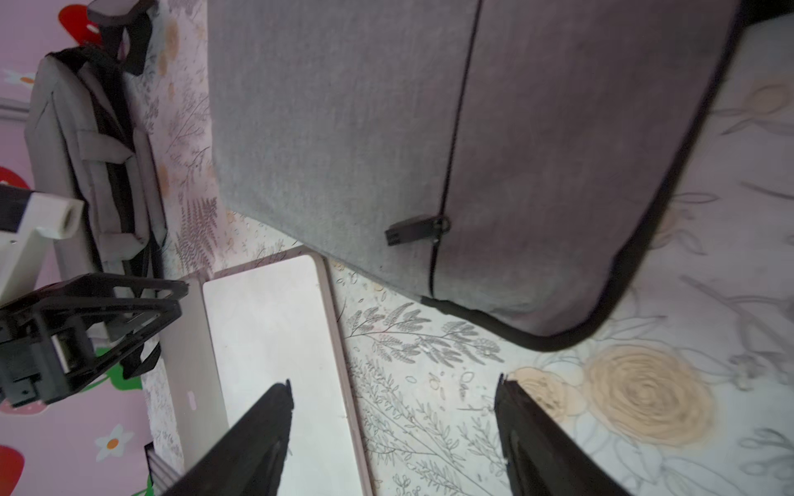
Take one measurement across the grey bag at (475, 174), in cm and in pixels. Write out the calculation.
Real size ≈ 27.9 cm
Edge pixels: (216, 174), (678, 174)
Size in pixels = 678 − 216 = 462 px
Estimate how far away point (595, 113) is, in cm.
8.9
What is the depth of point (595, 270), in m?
0.10
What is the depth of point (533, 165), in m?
0.10
